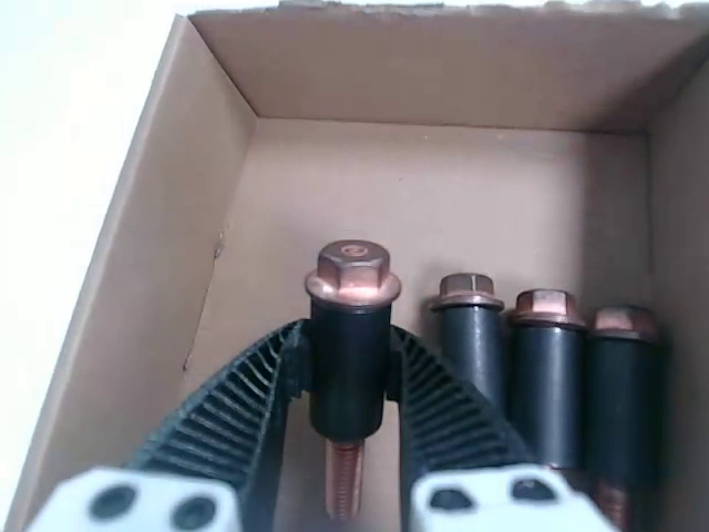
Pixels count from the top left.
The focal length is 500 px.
Operator: Tell me which of the sleeved bolt @ (351, 334) and point (164, 78) is more distant from the lens.
Robot: point (164, 78)
Operator: Which object lies further away from the lens, point (583, 38) or point (435, 288)?
Robot: point (435, 288)
Operator: camera to point (214, 252) distance pls
Robot: 183 millimeters
Operator: Next, the distance between the sleeved bolt @ (351, 334) and point (265, 443).
Robot: 34 millimeters
Operator: Would point (403, 99) be more than 300 millimeters from the camera in this shot? (yes/no)
Robot: no
